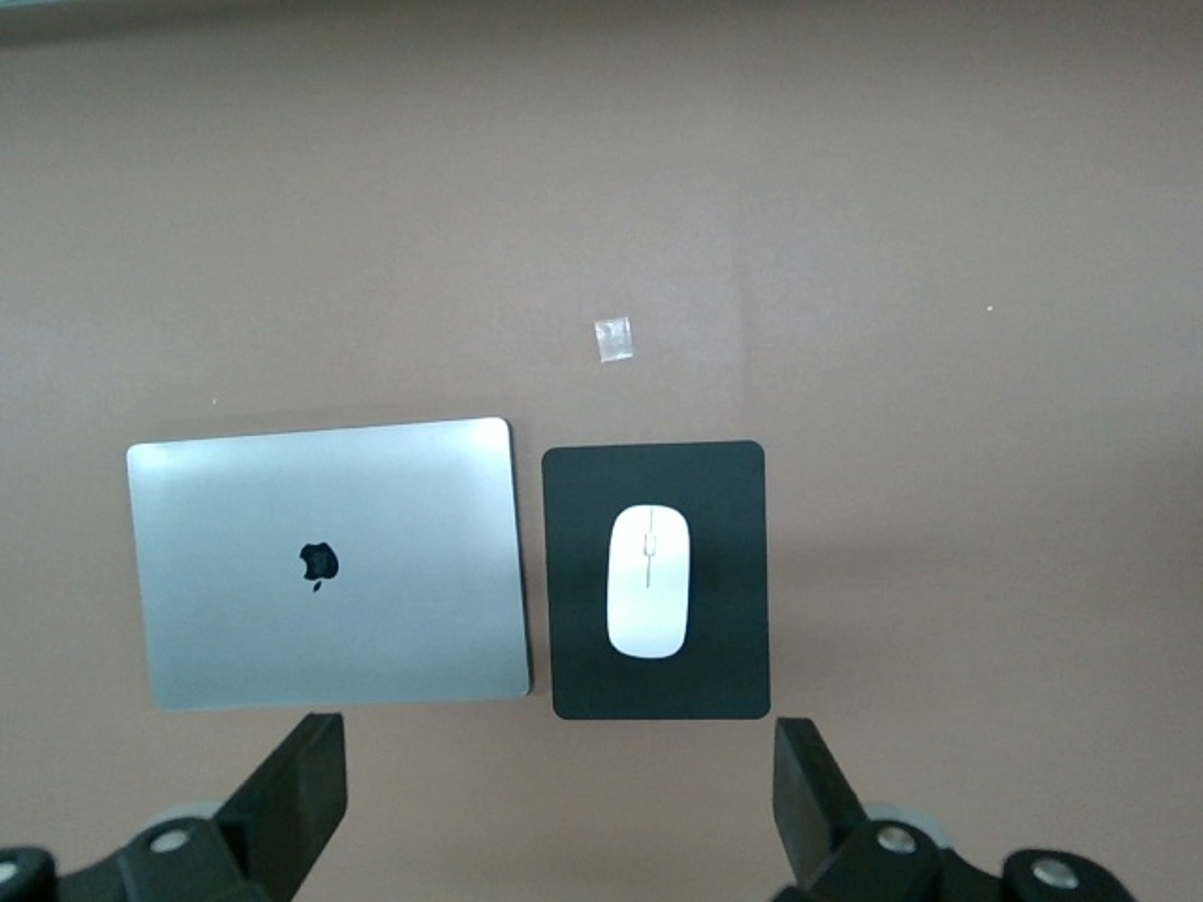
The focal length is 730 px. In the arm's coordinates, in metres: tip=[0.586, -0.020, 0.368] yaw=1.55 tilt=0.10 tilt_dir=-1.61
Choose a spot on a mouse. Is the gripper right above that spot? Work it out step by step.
Mouse: pixel (649, 536)
Spot straight below the gripper: (645, 499)
Offset right in the image ≈ 0.004 m
Offset up in the image ≈ -0.025 m
Image right, in the arm's axes = (cos(yaw), sin(yaw)) = (cos(1.55), sin(1.55)) = (0.021, 1.000)
Image up, in the arm's axes = (-sin(yaw), cos(yaw)) = (-1.000, 0.021)
Move = offset right × image right + offset up × image up = 0.004 × (0.021, 1.000) + (-0.025) × (-1.000, 0.021) = (0.025, 0.003) m
Target = tip + move = (0.586, -0.020) + (0.025, 0.003) = (0.611, -0.017) m
Length of the move = √(0.025² + 0.003²) = 0.025 m
Lined up (within 0.02 m)? 0.025 ≥ 0.02, so no
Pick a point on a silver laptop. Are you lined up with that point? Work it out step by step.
Silver laptop: pixel (324, 568)
Spot straight below the gripper: (645, 499)
Offset right in the image ≈ -0.243 m
Offset up in the image ≈ -0.050 m
Image right, in the arm's axes = (cos(yaw), sin(yaw)) = (cos(1.55), sin(1.55)) = (0.021, 1.000)
Image up, in the arm's axes = (-sin(yaw), cos(yaw)) = (-1.000, 0.021)
Move = offset right × image right + offset up × image up = -0.243 × (0.021, 1.000) + (-0.050) × (-1.000, 0.021) = (0.045, -0.244) m
Target = tip + move = (0.586, -0.020) + (0.045, -0.244) = (0.631, -0.264) m
Length of the move = √(0.045² + (-0.244)²) = 0.248 m
Lined up (within 0.02 m)? 0.248 ≥ 0.02, so no
